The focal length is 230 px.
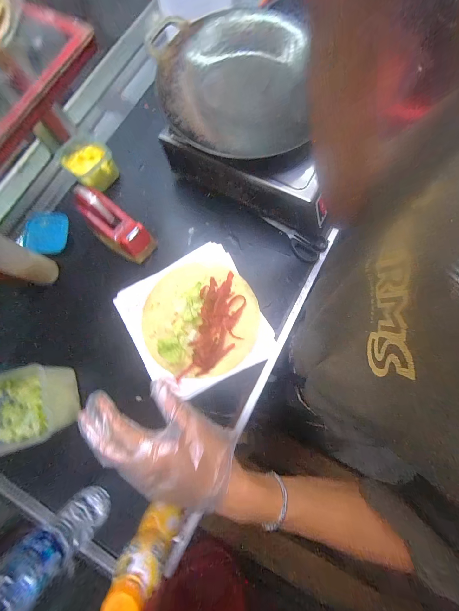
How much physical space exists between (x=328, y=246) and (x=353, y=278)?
89mm

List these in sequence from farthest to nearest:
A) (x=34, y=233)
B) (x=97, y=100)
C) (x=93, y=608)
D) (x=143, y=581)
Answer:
(x=97, y=100), (x=34, y=233), (x=93, y=608), (x=143, y=581)

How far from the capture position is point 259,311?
1.640ft

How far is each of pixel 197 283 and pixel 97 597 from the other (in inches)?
21.12

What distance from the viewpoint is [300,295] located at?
0.501 m

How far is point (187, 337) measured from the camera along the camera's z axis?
1.579 ft

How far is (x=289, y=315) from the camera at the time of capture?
49.5 cm

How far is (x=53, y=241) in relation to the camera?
0.557 m

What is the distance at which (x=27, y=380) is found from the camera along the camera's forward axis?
1.552 ft

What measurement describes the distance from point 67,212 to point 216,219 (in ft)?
1.216

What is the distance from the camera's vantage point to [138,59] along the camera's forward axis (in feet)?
2.067

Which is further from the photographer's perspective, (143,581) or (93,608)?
(93,608)

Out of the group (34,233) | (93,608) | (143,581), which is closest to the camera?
(143,581)

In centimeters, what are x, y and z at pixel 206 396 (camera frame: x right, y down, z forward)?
(-4.6, 18.5, 47.1)

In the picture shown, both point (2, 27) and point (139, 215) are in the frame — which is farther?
point (139, 215)

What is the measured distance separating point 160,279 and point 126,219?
139 millimetres

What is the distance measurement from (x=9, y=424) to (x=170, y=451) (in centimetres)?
44.5

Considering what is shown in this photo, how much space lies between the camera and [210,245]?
53.3cm

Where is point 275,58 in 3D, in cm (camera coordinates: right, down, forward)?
(8.3, -44.8, 41.9)

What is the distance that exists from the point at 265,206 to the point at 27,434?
0.653 metres

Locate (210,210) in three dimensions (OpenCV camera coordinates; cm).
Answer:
(-4.4, -22.6, 54.8)

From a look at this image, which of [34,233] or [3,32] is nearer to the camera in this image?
[3,32]

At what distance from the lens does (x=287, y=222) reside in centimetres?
51.8
